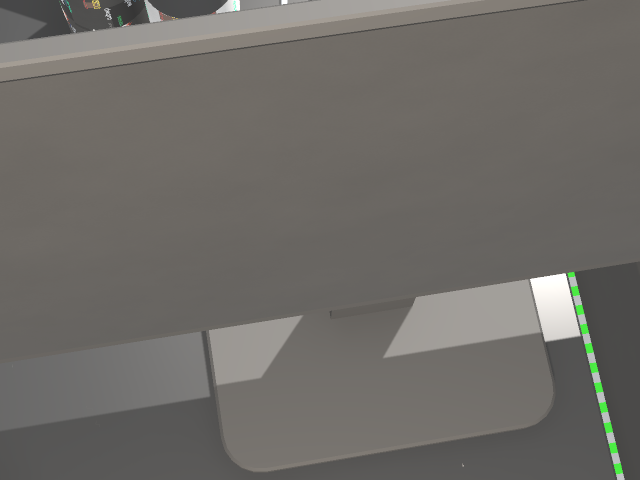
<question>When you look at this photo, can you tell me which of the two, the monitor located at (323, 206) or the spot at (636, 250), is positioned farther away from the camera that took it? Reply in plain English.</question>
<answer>Of the monitor located at (323, 206) and the spot at (636, 250), the more distant from the viewpoint is the spot at (636, 250).</answer>
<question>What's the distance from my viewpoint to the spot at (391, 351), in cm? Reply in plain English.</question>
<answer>The spot at (391, 351) lies at roughly 70.7 cm from the camera.</answer>
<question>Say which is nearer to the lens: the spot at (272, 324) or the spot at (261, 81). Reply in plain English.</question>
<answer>Comparing the spot at (272, 324) and the spot at (261, 81), the smaller distance from the camera belongs to the spot at (261, 81).</answer>
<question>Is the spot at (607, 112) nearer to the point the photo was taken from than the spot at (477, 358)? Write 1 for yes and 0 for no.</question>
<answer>1</answer>
